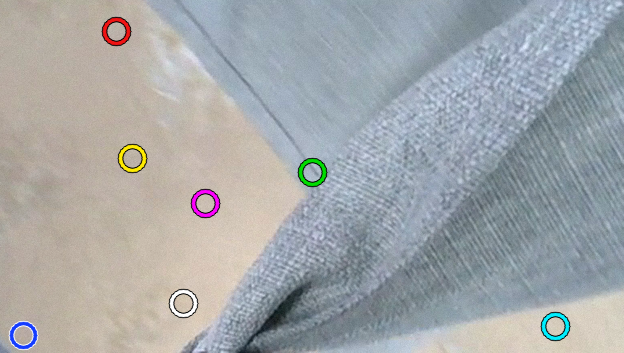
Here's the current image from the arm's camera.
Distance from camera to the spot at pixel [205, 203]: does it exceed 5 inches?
yep
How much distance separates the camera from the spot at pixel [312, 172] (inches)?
The spot at pixel [312, 172] sits about 10.8 inches away.
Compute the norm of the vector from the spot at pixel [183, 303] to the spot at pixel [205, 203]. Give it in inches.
2.3 inches or so.
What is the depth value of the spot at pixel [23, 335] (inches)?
14.5 inches or so.
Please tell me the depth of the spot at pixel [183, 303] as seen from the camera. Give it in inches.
12.7 inches or so.
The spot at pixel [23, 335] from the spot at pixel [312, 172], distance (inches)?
I'd say 8.1 inches.
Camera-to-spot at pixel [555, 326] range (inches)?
Approximately 10.6 inches.
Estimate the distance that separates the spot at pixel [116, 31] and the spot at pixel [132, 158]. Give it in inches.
My estimate is 2.1 inches.
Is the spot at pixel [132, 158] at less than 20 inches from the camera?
yep
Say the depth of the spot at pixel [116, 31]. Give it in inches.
10.9 inches, roughly.
